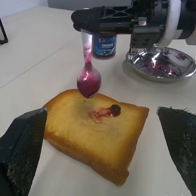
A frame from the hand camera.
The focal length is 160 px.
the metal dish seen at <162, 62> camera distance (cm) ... 35.6
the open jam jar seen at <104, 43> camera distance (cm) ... 34.7
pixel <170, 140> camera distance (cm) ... 9.0
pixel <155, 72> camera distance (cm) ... 33.3
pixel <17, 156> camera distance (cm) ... 6.0
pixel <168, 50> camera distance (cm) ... 35.8
